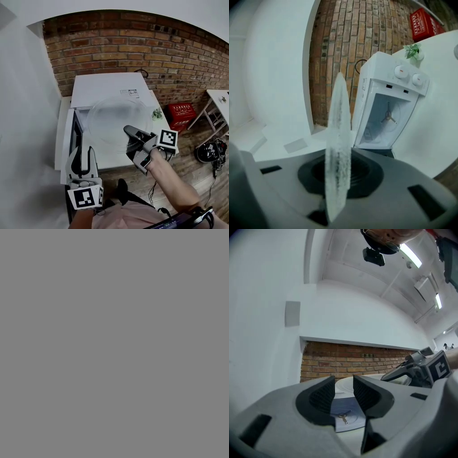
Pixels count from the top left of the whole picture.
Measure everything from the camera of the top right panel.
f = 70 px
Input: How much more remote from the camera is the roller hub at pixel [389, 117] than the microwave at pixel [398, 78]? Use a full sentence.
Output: From the camera, the roller hub at pixel [389, 117] is more distant than the microwave at pixel [398, 78] by 0.228 m.
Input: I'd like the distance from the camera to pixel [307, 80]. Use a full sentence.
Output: Seen from the camera, pixel [307, 80] lies at a depth of 0.486 m.
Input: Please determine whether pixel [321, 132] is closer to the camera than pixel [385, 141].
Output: No
